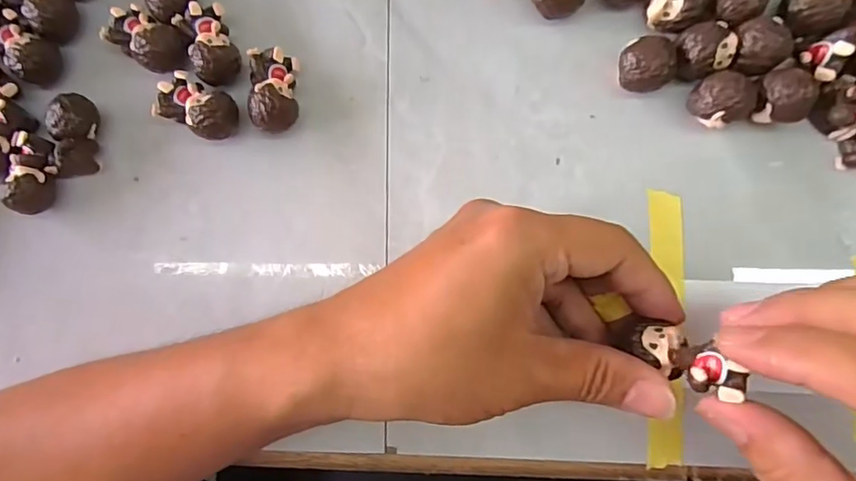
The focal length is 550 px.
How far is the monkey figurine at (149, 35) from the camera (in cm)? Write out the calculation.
Edge pixels: (108, 20), (185, 62)
Actual size ≈ 4.5 cm
Size in pixels = √((185 - 108)² + (62 - 20)²) = 88 px
Depth = focal length × actual size / size in pixels = 550 × 4.5 / 88 = 28.1 cm
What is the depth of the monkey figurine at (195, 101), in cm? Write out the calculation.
Edge pixels: (156, 86), (239, 125)
Actual size ≈ 4.6 cm
Size in pixels = √((239 - 156)² + (125 - 86)²) = 92 px
Depth = focal length × actual size / size in pixels = 550 × 4.6 / 92 = 27.5 cm
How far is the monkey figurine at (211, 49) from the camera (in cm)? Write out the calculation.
Edge pixels: (190, 0), (227, 86)
Actual size ≈ 4.7 cm
Size in pixels = √((227 - 190)² + (86 - 0)²) = 94 px
Depth = focal length × actual size / size in pixels = 550 × 4.7 / 94 = 27.5 cm
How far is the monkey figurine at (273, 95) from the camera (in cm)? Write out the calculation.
Edge pixels: (273, 46), (273, 133)
Actual size ≈ 4.3 cm
Size in pixels = 133 - 46 = 87 px
Depth = focal length × actual size / size in pixels = 550 × 4.3 / 87 = 27.2 cm
